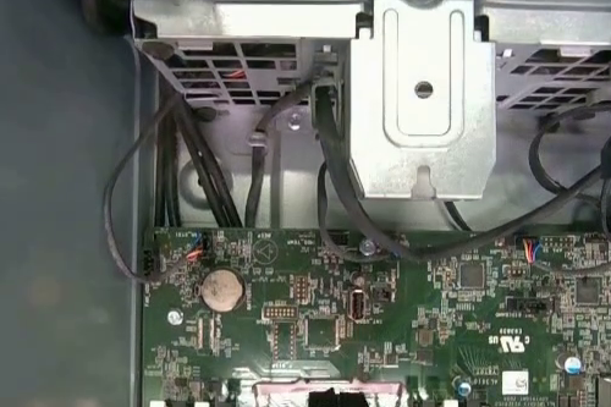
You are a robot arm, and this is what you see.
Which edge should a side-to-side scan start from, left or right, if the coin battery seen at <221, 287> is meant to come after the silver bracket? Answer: right
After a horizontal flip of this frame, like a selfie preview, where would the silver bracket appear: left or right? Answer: left
